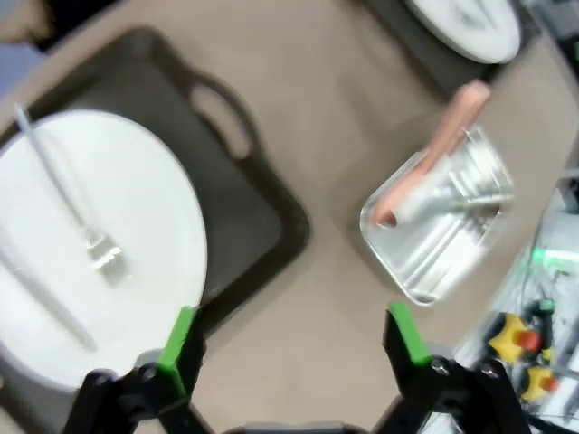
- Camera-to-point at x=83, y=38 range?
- 10.9 inches
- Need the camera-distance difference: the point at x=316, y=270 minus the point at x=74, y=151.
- 2.9 inches
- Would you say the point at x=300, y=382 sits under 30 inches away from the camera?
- yes
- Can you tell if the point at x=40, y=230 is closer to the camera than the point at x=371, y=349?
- yes
